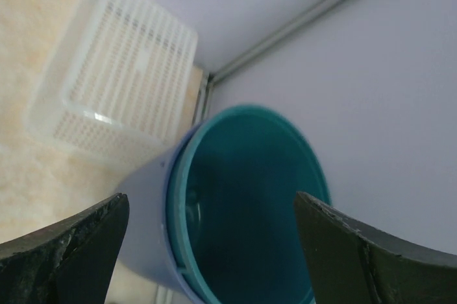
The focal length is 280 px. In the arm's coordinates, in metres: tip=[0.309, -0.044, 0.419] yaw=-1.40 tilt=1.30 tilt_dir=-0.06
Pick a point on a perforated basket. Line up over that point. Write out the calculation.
Perforated basket: pixel (104, 111)
Spot straight below the gripper: (53, 236)
Error right in the image ≈ 0.017 m
Error up in the image ≈ 0.182 m
Image right, in the arm's axes = (cos(yaw), sin(yaw)) = (cos(-1.40), sin(-1.40)) = (0.170, -0.985)
Image up, in the arm's axes = (-sin(yaw), cos(yaw)) = (0.985, 0.170)
Move = error right × image right + error up × image up = 0.017 × (0.170, -0.985) + 0.182 × (0.985, 0.170) = (0.182, 0.014) m
Goal = tip + move = (0.309, -0.044) + (0.182, 0.014) = (0.491, -0.030) m
Length of the move = √(0.182² + 0.014²) = 0.183 m
Lined up before moving (within 0.02 m)? 0.183 ≥ 0.02, so no
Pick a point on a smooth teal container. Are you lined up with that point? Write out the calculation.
Smooth teal container: pixel (245, 163)
Spot straight below the gripper: (53, 236)
Error right in the image ≈ 0.213 m
Error up in the image ≈ 0.112 m
Image right, in the arm's axes = (cos(yaw), sin(yaw)) = (cos(-1.40), sin(-1.40)) = (0.170, -0.985)
Image up, in the arm's axes = (-sin(yaw), cos(yaw)) = (0.985, 0.170)
Move = error right × image right + error up × image up = 0.213 × (0.170, -0.985) + 0.112 × (0.985, 0.170) = (0.147, -0.191) m
Goal = tip + move = (0.309, -0.044) + (0.147, -0.191) = (0.456, -0.235) m
Length of the move = √(0.147² + (-0.191)²) = 0.241 m
Lined up (within 0.02 m)? 0.241 ≥ 0.02, so no
